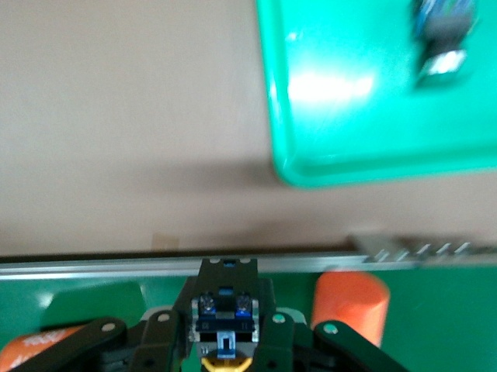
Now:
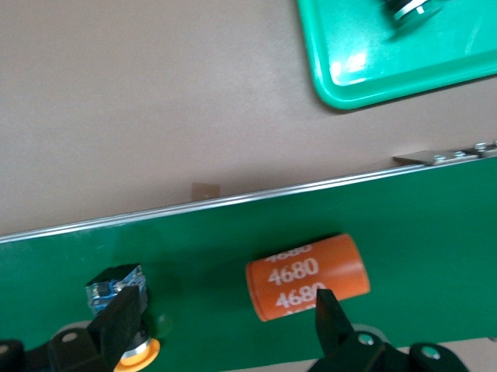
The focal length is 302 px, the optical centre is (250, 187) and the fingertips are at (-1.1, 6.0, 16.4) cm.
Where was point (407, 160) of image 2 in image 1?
[358, 243]
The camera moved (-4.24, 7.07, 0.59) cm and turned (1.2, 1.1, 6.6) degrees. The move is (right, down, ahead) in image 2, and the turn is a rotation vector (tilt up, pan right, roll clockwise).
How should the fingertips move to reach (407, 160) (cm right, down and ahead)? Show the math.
Match in image 1: (358, 243)
Lens distortion: small
With the camera's turn undone = (358, 243) rotated by (-1.2, -1.1, -6.6) degrees = (358, 237)
Disparity in y = 237 − 160 = 77 px
Pixels from centre = 237 − 187 = 50 px
Depth = (focal length × move down − pixels from centre × move ahead) ÷ disparity = (302 × 7.07 − 50 × 0.59) ÷ 77 = (2135.14 − 29.5) ÷ 77 = 2105.64 ÷ 77 = 27.3 cm
Right of the camera ≈ 14.3 cm
Down from the camera ≈ -2.5 cm
From the fingertips = (right, down, depth) − fingertips = (14.3, -2.5, 27.3) − (-1.1, 6.0, 16.4) = (15.4, -8.5, 10.9) cm
Between the fingers? no
